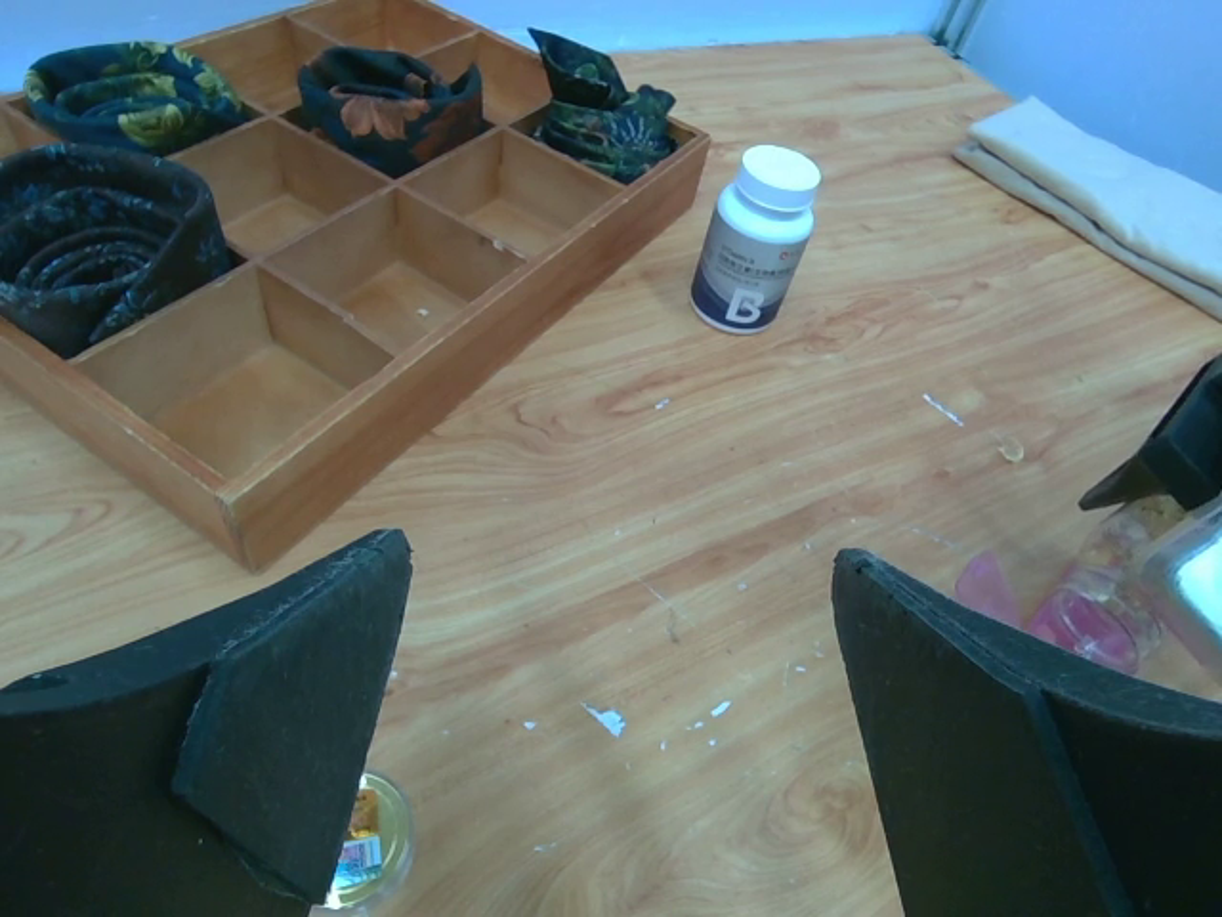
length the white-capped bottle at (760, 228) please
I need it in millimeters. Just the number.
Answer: 95
